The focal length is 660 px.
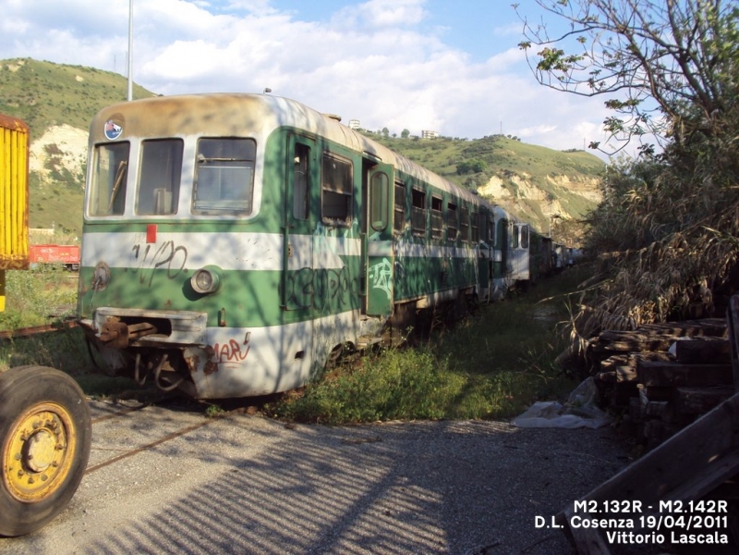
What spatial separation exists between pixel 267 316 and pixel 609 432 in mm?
3333

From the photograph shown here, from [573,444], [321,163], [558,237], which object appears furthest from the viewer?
[558,237]

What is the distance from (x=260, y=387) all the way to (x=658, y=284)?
4987 millimetres

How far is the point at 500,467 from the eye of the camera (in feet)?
17.0

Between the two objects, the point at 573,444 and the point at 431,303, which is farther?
the point at 431,303

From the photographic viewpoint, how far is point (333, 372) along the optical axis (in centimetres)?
777

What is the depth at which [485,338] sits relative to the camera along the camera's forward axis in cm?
1107

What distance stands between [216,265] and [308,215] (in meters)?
1.21

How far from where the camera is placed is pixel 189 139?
6340 millimetres

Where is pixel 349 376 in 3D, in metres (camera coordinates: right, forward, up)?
(-0.23, 7.53, -1.13)

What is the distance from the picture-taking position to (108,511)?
4.38m

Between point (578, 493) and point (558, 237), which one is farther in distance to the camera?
point (558, 237)

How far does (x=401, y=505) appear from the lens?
4445 millimetres

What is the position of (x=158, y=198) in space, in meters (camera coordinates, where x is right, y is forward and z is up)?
(-2.06, 6.47, 0.77)

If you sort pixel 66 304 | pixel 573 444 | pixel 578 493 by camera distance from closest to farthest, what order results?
pixel 578 493, pixel 573 444, pixel 66 304

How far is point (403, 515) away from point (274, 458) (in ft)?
5.03

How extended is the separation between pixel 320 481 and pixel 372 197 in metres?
4.53

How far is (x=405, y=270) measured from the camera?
31.7 feet

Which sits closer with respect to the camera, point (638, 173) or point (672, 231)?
point (672, 231)

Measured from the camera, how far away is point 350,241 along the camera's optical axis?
7953 mm

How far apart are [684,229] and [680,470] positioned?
6014 mm

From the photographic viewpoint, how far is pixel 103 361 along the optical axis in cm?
680

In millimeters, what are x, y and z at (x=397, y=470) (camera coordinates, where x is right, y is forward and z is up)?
(218, 5133, -1489)
